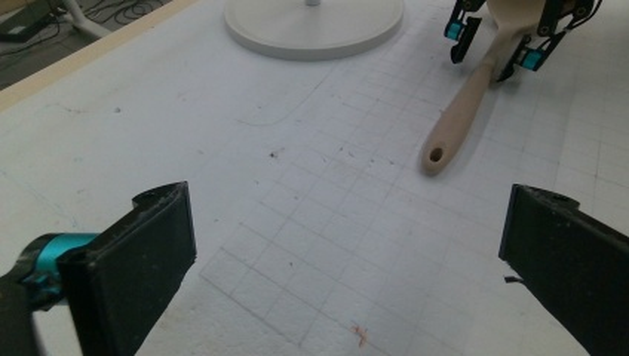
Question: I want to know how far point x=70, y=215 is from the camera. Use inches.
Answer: Roughly 8.5 in from the viewpoint.

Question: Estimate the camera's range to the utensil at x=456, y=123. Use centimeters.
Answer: Its depth is about 24.0 cm.

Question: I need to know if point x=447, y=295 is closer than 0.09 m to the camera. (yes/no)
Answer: no

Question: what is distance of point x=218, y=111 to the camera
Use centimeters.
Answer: The depth is 27.9 cm.

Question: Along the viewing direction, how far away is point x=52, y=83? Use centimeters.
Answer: Depth: 31.5 cm.

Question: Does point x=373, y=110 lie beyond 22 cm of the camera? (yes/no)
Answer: yes

